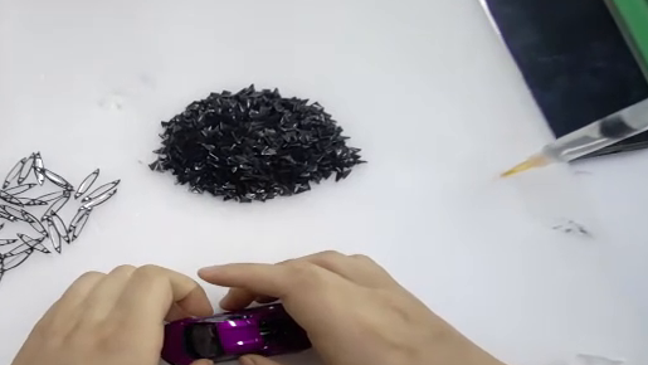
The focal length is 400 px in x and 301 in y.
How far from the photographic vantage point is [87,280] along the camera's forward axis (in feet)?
0.492

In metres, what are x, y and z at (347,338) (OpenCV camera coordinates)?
(0.013, 0.070, 0.143)

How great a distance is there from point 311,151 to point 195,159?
0.195ft

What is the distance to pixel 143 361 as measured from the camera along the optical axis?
0.114 meters

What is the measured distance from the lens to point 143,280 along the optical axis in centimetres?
13.5

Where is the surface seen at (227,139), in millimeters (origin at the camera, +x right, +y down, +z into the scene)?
(-48, -32, 228)

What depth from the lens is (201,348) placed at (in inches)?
6.39

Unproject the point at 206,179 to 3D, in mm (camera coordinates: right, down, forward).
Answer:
(-57, -6, 219)

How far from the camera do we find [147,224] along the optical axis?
20.0 cm

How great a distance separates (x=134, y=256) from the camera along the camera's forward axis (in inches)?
7.40

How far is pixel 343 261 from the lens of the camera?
0.617 feet

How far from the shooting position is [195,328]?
0.167 m

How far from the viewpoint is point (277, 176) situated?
0.230m

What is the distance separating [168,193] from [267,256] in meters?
0.069

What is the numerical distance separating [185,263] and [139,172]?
73mm
